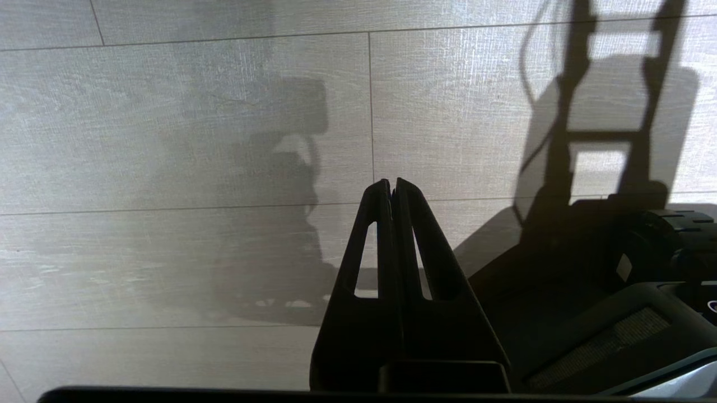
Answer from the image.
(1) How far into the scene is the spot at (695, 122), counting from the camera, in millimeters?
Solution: 412 millimeters
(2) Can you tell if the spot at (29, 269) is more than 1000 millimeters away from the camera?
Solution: nope
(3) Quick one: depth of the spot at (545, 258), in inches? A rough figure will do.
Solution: 19 inches
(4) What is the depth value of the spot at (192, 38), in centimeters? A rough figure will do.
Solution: 39 centimeters
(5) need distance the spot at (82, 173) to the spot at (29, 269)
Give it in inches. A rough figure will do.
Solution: 8 inches
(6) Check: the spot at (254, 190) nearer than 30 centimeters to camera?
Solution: nope
